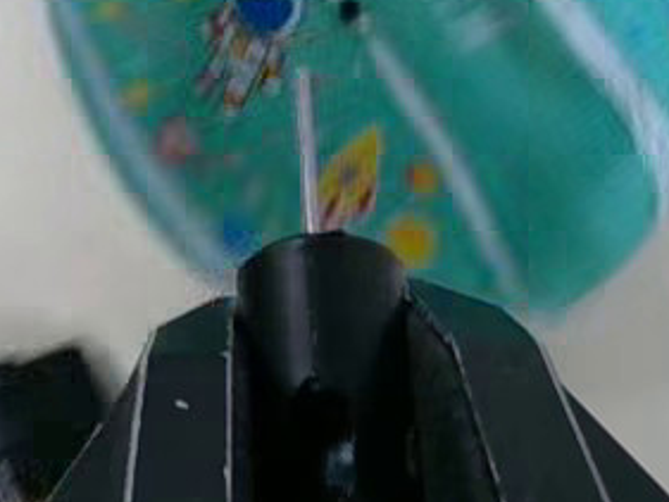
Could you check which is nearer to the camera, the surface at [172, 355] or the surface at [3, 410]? The surface at [172, 355]
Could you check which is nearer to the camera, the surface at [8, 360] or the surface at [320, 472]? The surface at [320, 472]
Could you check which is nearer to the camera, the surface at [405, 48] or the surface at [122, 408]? The surface at [122, 408]
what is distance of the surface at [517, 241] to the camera 20.8 cm
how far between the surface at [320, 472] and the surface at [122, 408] 1.8 cm
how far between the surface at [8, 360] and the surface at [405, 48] 13.5 cm
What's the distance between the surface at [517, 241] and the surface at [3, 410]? 13.5 cm
